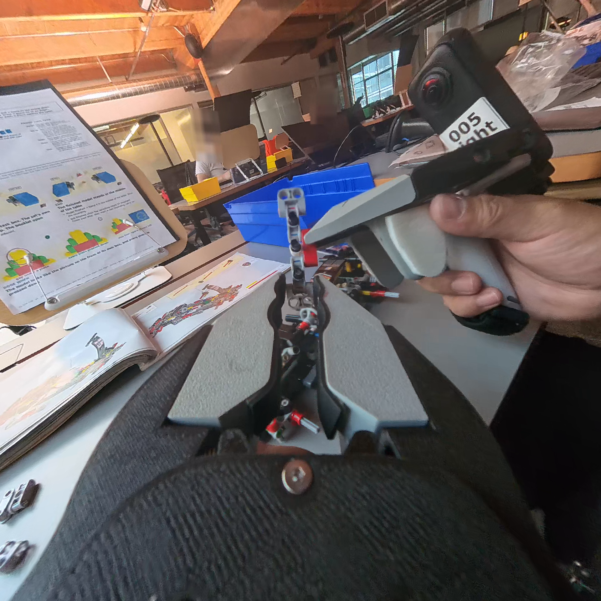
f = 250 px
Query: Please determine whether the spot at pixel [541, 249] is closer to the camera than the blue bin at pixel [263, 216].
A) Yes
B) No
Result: A
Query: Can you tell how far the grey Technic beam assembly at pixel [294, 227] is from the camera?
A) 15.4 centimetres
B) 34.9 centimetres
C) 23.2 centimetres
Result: A
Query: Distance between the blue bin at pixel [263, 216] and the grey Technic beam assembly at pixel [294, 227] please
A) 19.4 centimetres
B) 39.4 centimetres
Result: B
